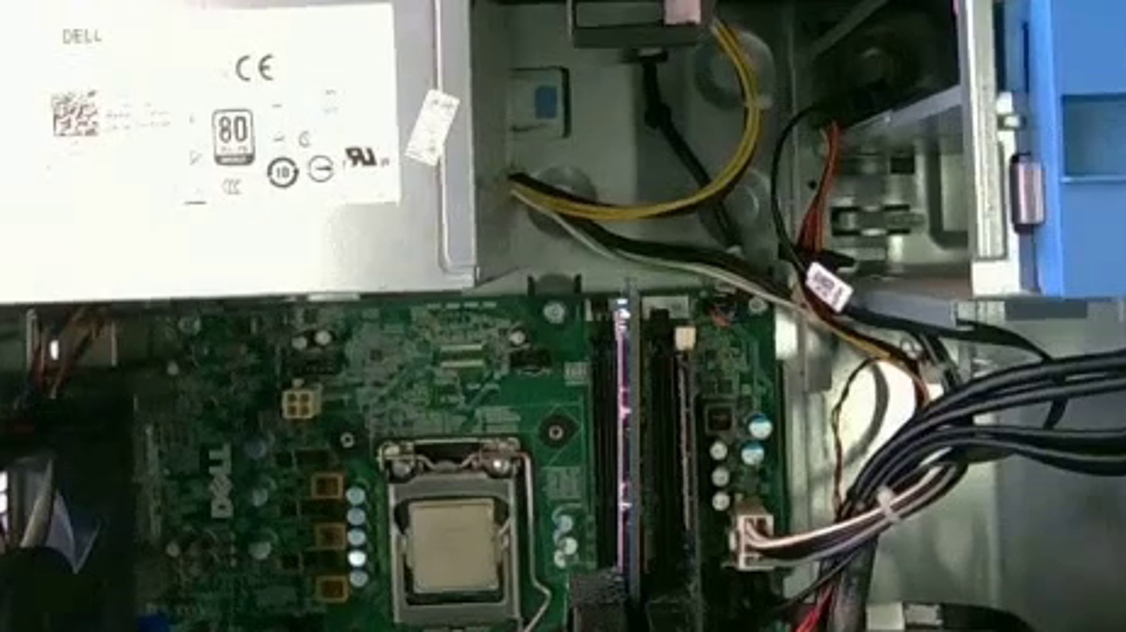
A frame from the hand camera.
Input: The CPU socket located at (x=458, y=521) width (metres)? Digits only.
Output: 0.045
